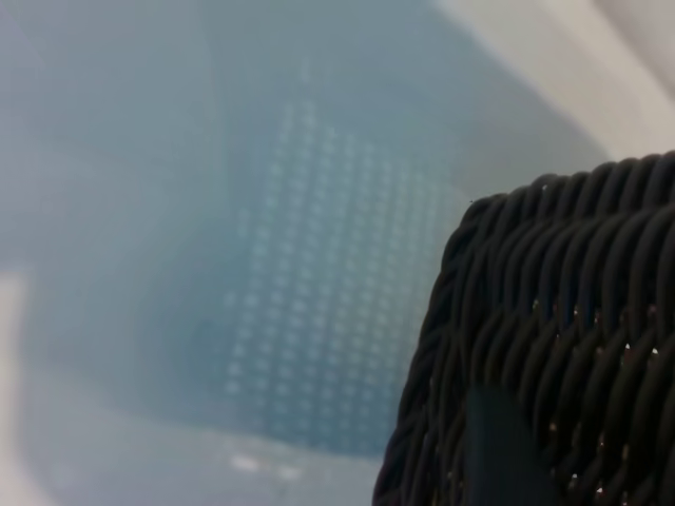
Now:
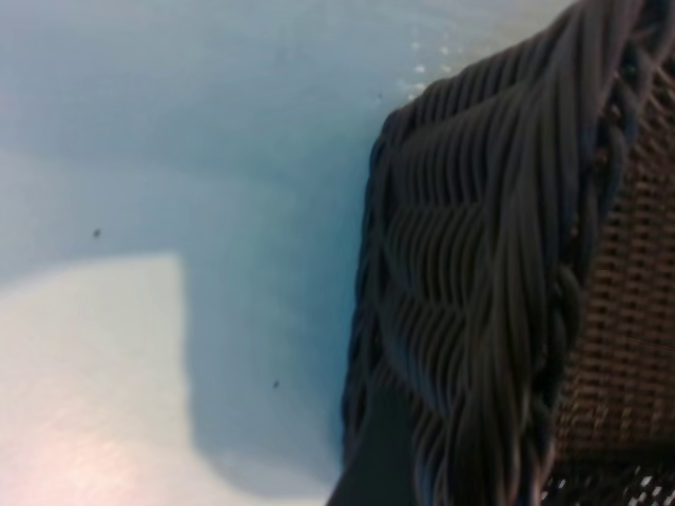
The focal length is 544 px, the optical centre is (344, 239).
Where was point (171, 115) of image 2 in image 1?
[253, 230]
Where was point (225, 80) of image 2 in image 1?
[288, 213]
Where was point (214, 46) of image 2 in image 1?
[286, 191]
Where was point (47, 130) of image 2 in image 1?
[181, 228]
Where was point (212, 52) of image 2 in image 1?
[284, 194]
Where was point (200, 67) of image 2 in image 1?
[276, 203]
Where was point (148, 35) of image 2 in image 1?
[250, 178]
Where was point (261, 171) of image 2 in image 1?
[299, 277]
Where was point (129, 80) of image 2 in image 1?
[234, 204]
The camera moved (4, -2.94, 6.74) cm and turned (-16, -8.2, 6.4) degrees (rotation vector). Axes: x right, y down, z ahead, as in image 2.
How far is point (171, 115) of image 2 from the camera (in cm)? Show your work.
Match in image 1: (253, 230)
Lens distortion: small
Corrected for the turn = (253, 230) rotated by (16, 8.2, -6.4) degrees = (321, 81)
Parallax in x = 321 - 171 = 150 px
Pixels from centre = 321 - 344 = -23 px
Depth = (focal length * move right - pixels from centre * move ahead) / parallax = (544 * 4 - (-23) * 6.74) / 150 = (2176 - (-155.02)) / 150 = 2331.02 / 150 = 15.5 cm
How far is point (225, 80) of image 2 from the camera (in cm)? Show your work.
Match in image 1: (288, 213)
Lens distortion: small
Corrected for the turn = (288, 213) rotated by (16, 8.2, -6.4) degrees = (354, 58)
Parallax in x = 354 - 225 = 129 px
Pixels from centre = 354 - 344 = 10 px
Depth = (focal length * move right - pixels from centre * move ahead) / parallax = (544 * 4 - 10 * 6.74) / 129 = (2176 - 67.4) / 129 = 2108.6 / 129 = 16.3 cm
